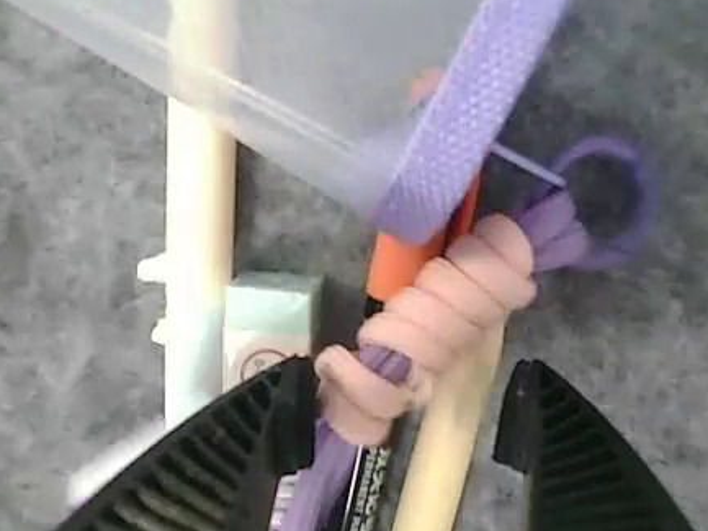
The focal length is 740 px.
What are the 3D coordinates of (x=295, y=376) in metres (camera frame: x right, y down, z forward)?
(-0.010, 0.018, 0.120)

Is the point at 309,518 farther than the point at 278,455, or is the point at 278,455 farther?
the point at 309,518

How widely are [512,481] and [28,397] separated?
10.1 centimetres

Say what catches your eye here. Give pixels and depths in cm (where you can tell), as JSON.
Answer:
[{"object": "small pale block", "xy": [268, 335], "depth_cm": 13.3}, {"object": "white pen", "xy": [200, 214], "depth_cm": 13.9}, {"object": "purple cord", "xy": [311, 523]}, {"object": "orange pen", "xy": [401, 263], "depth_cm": 13.2}, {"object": "pink coil", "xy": [432, 314], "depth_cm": 12.2}, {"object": "cream pencil", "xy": [432, 499], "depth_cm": 14.1}]

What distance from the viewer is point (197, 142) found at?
0.451 ft

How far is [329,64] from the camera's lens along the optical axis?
5.43 inches

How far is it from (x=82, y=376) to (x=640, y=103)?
0.121m

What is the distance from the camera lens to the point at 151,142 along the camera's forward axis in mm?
145

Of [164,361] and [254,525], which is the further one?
[164,361]

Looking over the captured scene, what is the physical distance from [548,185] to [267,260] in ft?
0.183

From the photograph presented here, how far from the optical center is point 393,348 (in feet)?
0.406

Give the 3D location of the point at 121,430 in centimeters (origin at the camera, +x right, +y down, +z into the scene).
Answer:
(-4.8, 3.4, 15.5)

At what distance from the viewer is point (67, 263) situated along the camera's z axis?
0.151 meters

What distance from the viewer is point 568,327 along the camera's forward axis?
0.140 metres

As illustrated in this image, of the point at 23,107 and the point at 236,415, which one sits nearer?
the point at 236,415

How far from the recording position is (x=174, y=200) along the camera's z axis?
139 millimetres

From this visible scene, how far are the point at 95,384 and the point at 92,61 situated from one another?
65 mm

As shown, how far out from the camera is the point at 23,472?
159mm
